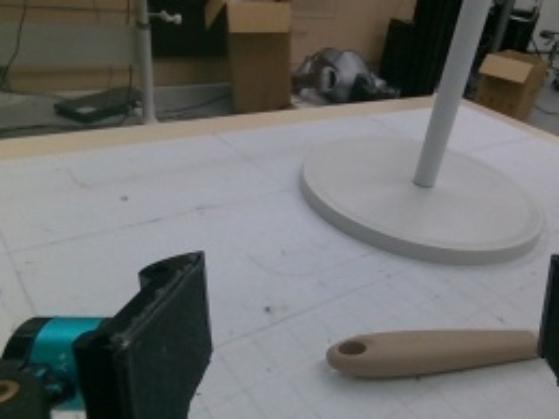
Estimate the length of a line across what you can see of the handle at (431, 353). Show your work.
Real span ≈ 2.1 cm
Edges: (431, 331), (431, 372)
Span in the image = 372 − 331 = 41 px
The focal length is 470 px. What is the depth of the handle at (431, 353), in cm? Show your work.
Distance from the camera = focal length × real span / span in the image = 470 × 2.1 / 41 = 24.1 cm
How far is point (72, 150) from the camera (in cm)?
39.1
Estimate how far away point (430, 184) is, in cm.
40.0
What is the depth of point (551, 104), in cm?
339.2
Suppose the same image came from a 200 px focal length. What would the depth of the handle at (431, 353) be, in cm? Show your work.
Distance from the camera = focal length × real span / span in the image = 200 × 2.1 / 41 = 10.2 cm
